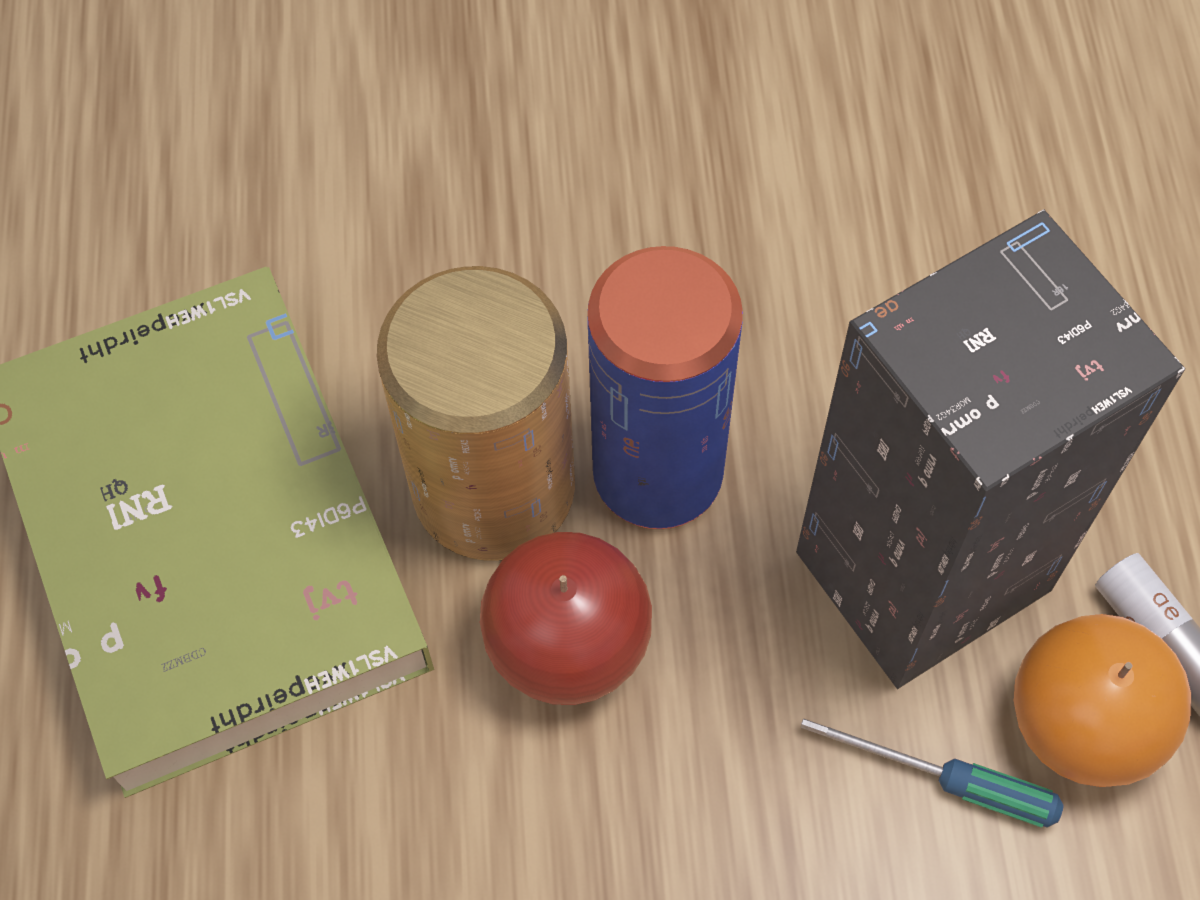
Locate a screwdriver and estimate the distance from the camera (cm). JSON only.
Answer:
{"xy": [970, 782], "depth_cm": 65.1}

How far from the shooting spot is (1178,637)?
66.6 centimetres

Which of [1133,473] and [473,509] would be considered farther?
[1133,473]

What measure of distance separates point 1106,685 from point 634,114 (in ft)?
1.103

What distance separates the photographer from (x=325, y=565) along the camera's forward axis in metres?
0.676

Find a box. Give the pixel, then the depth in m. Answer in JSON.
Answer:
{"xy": [976, 442], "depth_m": 0.520}

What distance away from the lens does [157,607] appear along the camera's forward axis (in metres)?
0.669

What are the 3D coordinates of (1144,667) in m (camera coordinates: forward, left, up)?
(0.624, -0.192, -0.077)

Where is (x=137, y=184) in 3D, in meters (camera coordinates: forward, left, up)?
(0.786, 0.205, 0.118)

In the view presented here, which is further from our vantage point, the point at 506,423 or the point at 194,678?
the point at 194,678

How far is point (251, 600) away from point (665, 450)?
0.552ft

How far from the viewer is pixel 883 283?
75.9 centimetres

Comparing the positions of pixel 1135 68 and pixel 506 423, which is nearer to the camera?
pixel 506 423

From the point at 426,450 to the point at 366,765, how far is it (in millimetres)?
131

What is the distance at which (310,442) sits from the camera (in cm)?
69.9

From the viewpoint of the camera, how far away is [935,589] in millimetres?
590

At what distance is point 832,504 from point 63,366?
1.033 feet

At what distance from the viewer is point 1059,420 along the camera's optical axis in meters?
0.523

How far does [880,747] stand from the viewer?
2.170 feet
